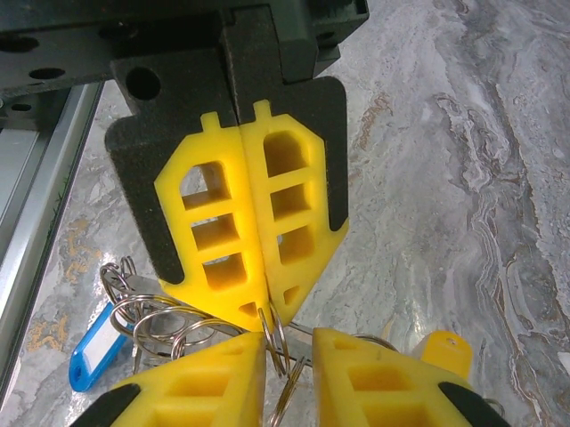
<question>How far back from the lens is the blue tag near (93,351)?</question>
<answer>approx. 0.156 meters</answer>
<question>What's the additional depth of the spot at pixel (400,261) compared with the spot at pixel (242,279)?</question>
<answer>approx. 0.128 meters</answer>
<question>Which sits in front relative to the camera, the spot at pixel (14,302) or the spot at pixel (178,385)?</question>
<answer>the spot at pixel (178,385)</answer>
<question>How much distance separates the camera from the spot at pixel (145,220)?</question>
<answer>approx. 0.071 meters</answer>
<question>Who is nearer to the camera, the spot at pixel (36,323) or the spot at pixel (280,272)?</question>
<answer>the spot at pixel (280,272)</answer>
